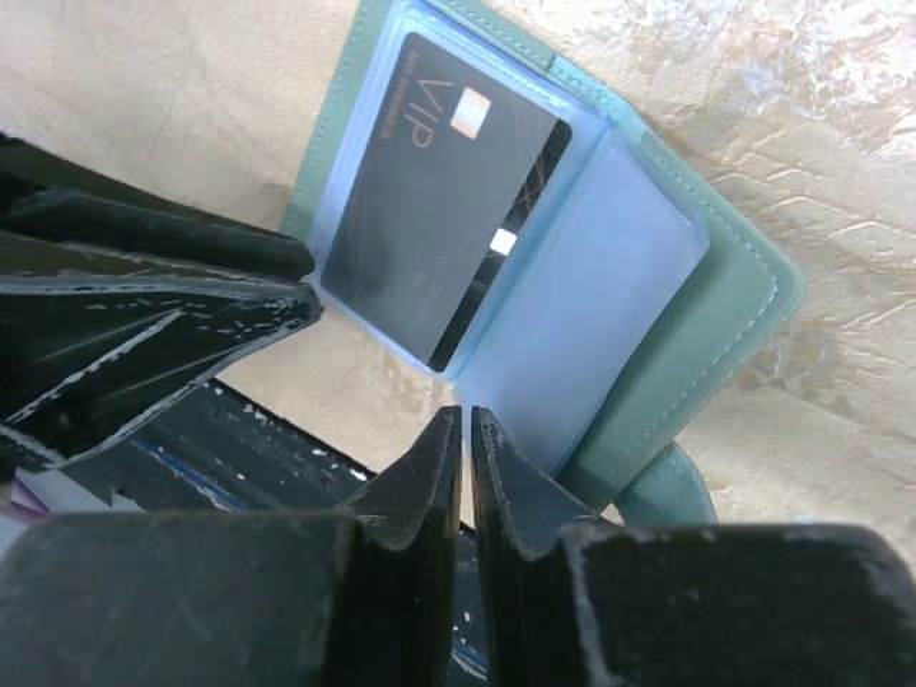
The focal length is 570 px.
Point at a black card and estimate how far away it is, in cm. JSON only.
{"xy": [463, 150], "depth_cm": 15.3}
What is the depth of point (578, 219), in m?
0.146
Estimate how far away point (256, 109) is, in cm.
19.3
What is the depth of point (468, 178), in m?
0.154
